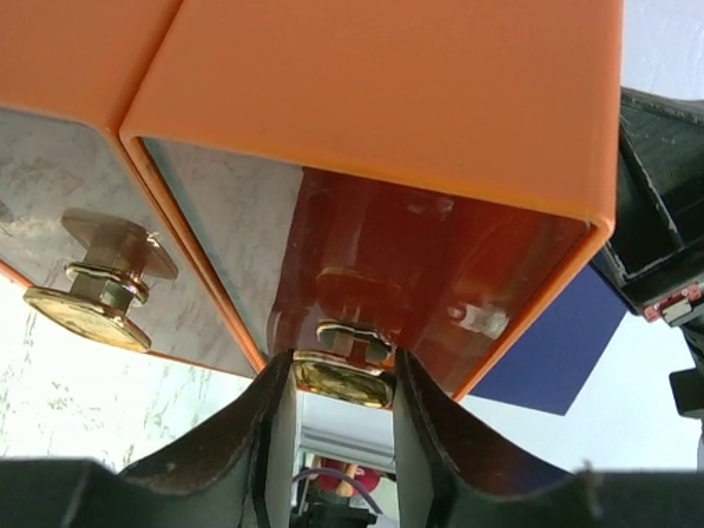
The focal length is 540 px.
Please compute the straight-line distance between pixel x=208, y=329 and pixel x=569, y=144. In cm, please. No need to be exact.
11 cm

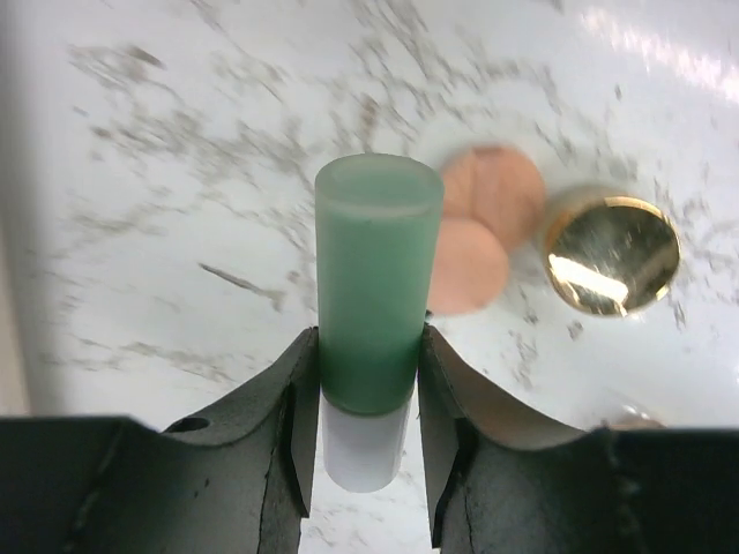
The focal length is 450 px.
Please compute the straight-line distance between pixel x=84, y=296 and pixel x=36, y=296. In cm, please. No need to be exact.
5 cm

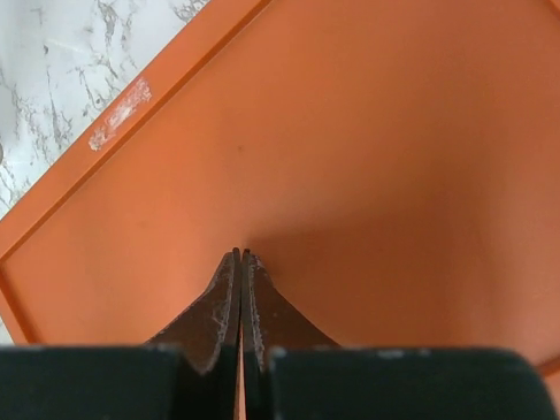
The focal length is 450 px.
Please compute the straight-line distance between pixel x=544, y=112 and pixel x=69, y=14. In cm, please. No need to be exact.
36 cm

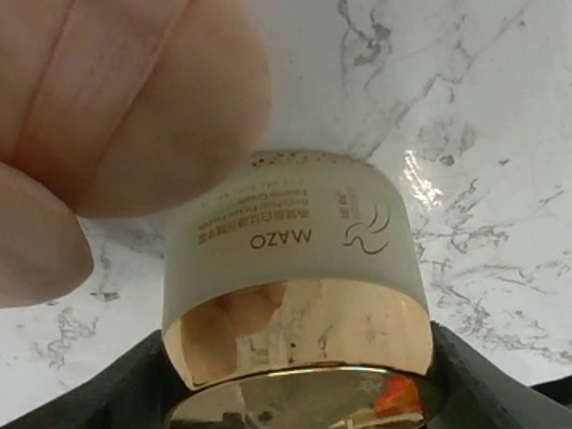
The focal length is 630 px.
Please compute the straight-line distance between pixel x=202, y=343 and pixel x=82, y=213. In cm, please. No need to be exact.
3 cm

